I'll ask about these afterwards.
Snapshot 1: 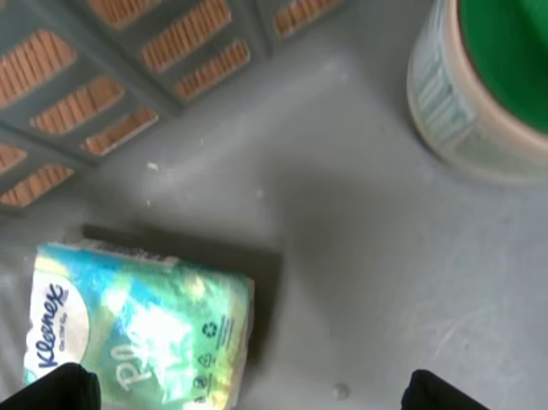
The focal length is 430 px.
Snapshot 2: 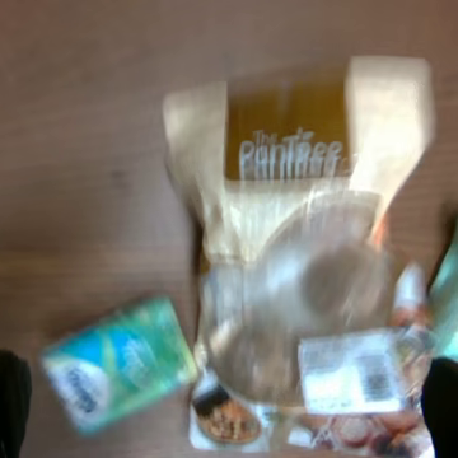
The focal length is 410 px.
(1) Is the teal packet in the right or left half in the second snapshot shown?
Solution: left
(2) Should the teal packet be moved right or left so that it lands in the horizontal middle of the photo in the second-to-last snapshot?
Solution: right
